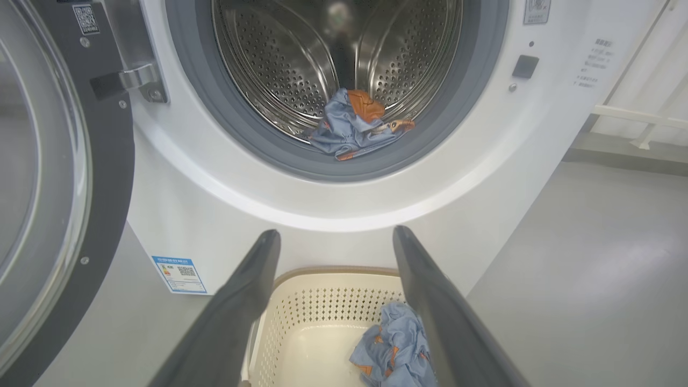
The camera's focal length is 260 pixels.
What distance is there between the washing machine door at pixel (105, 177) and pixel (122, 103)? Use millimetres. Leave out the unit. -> 73
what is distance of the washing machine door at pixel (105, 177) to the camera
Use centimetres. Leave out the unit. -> 24.1
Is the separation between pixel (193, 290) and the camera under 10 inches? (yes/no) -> No
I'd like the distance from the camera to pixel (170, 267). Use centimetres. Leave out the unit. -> 45.9
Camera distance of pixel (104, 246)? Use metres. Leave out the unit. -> 0.255
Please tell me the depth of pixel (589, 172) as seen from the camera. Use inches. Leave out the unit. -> 43.8
